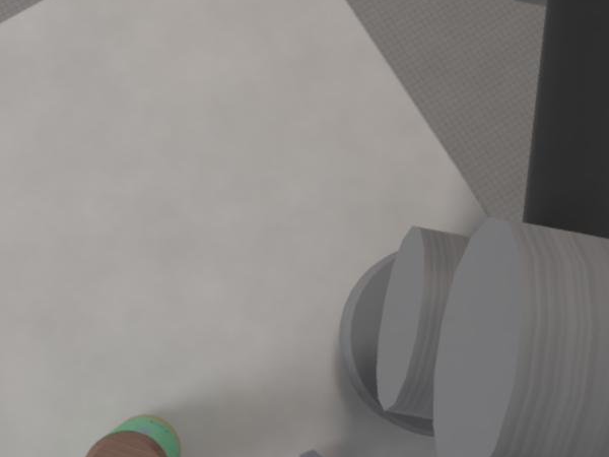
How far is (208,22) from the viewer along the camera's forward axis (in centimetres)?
66.9

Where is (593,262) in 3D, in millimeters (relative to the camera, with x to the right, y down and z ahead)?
(103, 12, 306)

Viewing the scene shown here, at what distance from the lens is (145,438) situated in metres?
0.491

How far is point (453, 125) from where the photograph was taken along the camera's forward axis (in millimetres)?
1602

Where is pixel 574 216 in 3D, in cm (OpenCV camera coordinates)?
(11.3, -0.5, 35.6)

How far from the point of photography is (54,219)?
0.634m

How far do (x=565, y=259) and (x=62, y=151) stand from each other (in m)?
0.446

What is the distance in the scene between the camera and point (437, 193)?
66.7 centimetres

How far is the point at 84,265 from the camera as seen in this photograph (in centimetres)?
63.1

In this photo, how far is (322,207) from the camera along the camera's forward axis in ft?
2.153

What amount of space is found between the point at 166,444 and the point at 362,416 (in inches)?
6.77

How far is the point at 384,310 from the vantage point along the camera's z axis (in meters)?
0.538

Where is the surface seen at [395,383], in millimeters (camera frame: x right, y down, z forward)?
(50, 85, 466)

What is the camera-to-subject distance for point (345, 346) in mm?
611

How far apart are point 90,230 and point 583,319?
1.422 feet
